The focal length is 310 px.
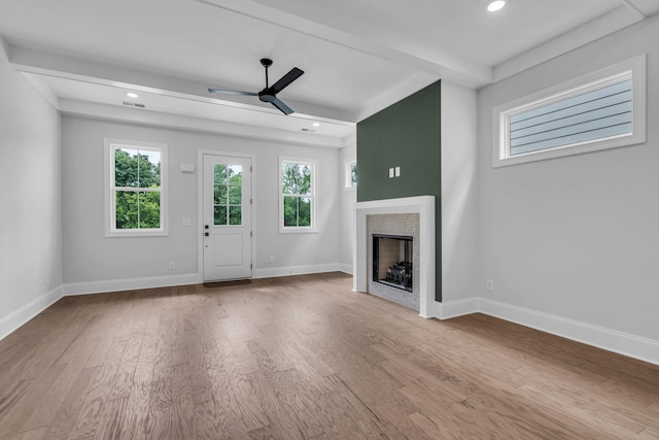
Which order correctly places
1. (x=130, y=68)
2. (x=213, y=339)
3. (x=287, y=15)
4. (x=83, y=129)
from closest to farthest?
(x=287, y=15)
(x=213, y=339)
(x=130, y=68)
(x=83, y=129)

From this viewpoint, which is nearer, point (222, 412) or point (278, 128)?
point (222, 412)

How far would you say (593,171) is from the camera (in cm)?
290

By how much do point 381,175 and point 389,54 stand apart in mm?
1911

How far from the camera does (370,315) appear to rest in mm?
3781

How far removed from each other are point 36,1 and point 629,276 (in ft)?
18.2

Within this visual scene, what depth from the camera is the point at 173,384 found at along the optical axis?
2.19m

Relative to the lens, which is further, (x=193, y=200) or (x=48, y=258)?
(x=193, y=200)

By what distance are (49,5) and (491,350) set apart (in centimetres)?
487

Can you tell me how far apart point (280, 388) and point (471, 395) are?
50.7 inches

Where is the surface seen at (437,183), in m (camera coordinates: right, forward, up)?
(1.31, 3.75, 0.44)

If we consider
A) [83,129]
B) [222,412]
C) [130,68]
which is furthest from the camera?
[83,129]

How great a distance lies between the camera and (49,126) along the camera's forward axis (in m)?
4.31

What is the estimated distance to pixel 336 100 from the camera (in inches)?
186

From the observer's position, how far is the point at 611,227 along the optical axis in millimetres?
2779

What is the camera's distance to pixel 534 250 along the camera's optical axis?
3.36 m

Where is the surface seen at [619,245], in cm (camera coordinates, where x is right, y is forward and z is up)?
(257, 273, -23)

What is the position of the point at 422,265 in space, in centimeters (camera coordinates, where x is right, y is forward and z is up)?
(115, 382, -56)

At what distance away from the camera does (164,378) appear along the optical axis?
7.47ft

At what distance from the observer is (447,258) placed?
12.3 ft

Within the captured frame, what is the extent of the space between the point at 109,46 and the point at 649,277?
551 cm

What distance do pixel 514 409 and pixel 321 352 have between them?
1.46 metres

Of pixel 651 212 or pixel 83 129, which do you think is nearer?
pixel 651 212
